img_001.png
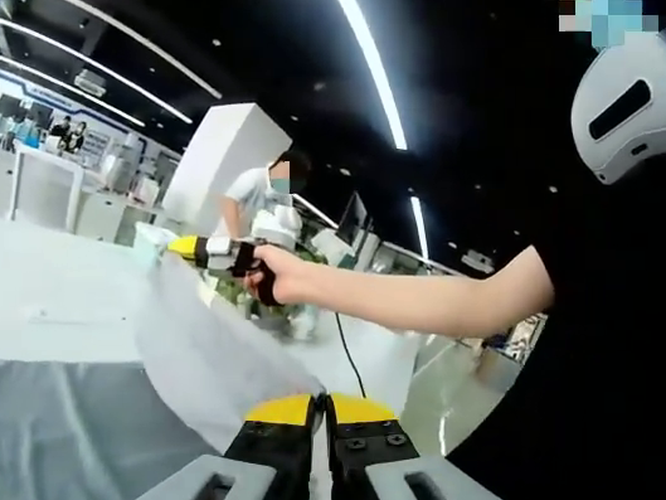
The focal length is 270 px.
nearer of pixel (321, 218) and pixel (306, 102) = pixel (306, 102)
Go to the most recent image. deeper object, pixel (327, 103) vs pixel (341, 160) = pixel (341, 160)
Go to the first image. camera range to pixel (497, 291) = 1.0 ft
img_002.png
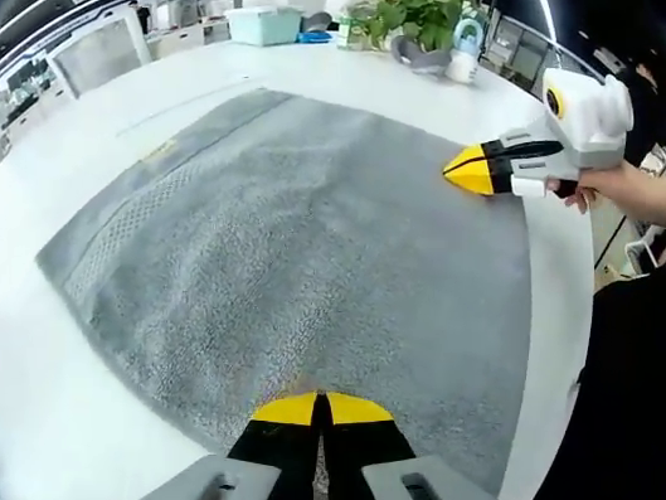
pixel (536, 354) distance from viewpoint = 0.4 ft
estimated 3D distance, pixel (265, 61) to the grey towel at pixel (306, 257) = 1.7 ft
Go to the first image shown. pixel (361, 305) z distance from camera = 1.1 ft
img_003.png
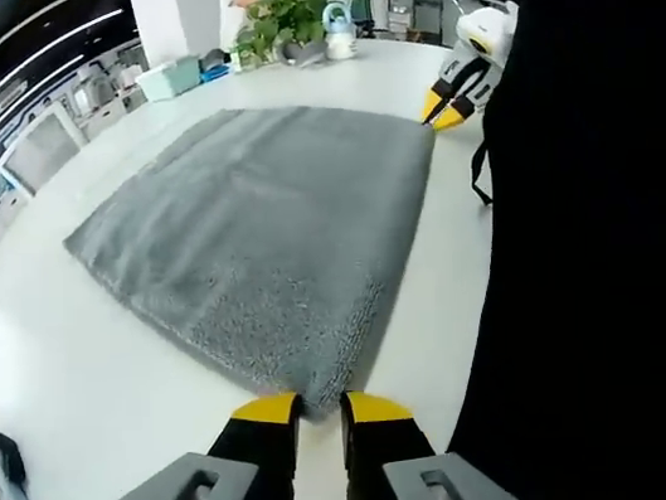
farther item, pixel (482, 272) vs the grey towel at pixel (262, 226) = the grey towel at pixel (262, 226)
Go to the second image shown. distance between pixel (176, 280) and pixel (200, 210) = 0.2 ft
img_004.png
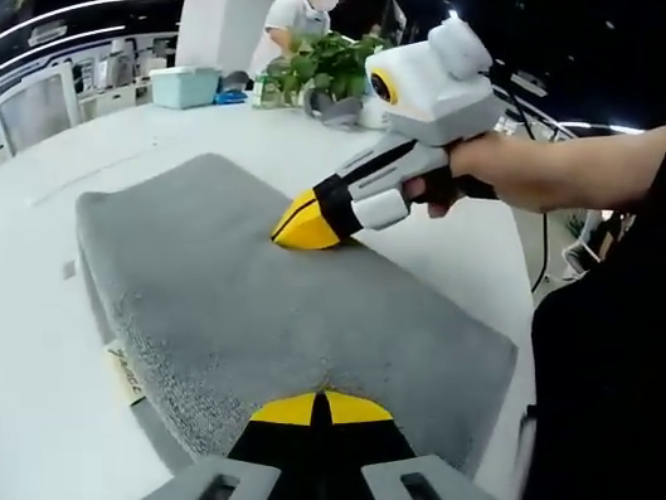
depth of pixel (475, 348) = 0.5 ft
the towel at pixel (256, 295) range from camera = 0.5 ft
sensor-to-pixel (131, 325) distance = 0.4 ft
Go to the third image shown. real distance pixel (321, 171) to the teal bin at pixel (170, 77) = 2.6 ft
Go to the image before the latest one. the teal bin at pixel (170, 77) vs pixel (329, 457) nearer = pixel (329, 457)
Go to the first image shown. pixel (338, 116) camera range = 9.9 ft
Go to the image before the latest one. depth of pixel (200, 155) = 0.9 ft
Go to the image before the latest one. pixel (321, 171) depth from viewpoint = 0.8 ft
